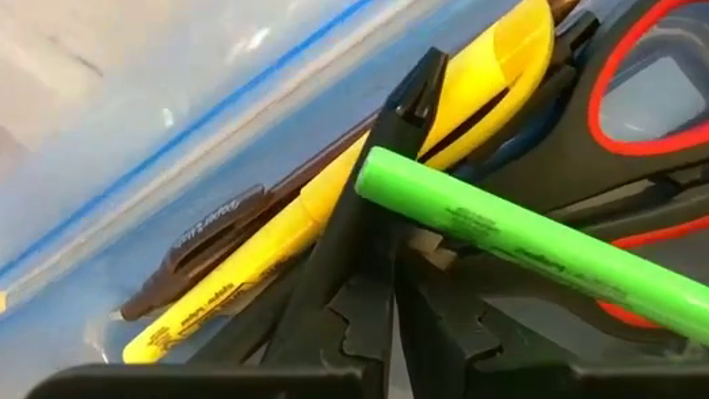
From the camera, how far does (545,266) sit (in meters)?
0.083

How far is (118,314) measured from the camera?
12.8 cm

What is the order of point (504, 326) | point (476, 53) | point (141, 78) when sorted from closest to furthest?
point (504, 326)
point (476, 53)
point (141, 78)

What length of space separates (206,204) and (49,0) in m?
0.071

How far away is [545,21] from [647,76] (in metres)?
0.037

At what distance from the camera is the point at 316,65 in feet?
0.369

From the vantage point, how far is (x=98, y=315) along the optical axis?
0.129 m

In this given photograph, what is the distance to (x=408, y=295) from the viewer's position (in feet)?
0.297

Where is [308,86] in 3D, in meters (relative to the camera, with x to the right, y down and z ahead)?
(-0.012, -0.029, 0.113)

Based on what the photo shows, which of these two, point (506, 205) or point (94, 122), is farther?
point (94, 122)

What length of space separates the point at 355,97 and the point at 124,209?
7.3 centimetres

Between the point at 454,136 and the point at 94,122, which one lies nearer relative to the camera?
the point at 454,136

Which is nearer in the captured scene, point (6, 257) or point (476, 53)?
point (476, 53)

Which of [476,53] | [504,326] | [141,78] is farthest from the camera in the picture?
[141,78]

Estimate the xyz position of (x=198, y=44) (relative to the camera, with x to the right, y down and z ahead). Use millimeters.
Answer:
(-40, -40, 115)

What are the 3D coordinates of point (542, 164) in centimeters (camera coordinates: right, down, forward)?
(4.1, -0.8, 9.7)

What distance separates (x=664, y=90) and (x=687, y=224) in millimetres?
33

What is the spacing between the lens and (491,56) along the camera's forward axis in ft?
0.304

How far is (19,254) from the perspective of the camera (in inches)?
5.19

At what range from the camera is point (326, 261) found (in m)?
0.096

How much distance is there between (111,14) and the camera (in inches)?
4.66

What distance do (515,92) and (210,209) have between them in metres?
0.083

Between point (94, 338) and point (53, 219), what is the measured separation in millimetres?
37
